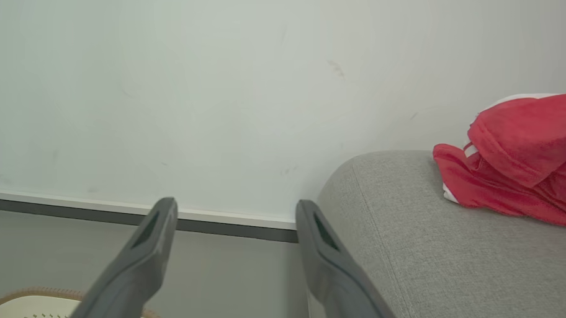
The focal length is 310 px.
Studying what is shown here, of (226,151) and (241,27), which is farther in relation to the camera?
(226,151)

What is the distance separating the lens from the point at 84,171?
685 millimetres

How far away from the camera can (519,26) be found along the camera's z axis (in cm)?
55.8

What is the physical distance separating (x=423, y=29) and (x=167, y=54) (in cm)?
45.8

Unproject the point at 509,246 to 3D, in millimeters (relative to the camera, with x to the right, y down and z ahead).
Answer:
(210, 82, 294)

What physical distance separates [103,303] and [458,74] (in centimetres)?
66.6

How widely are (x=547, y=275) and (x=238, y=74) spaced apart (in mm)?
521

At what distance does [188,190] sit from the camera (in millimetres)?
711

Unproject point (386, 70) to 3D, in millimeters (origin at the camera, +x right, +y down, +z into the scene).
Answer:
(185, -161, 591)

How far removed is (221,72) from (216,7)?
4.34 inches

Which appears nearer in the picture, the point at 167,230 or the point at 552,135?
the point at 167,230

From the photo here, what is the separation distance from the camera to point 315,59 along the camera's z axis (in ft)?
1.905

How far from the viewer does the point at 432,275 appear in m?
0.277

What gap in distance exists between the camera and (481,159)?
323mm

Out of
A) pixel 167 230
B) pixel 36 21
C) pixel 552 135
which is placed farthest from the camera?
pixel 36 21

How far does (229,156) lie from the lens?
2.195 feet

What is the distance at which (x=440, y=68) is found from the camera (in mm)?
589

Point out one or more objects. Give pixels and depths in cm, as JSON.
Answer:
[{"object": "grey sofa", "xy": [495, 288], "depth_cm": 25.5}]
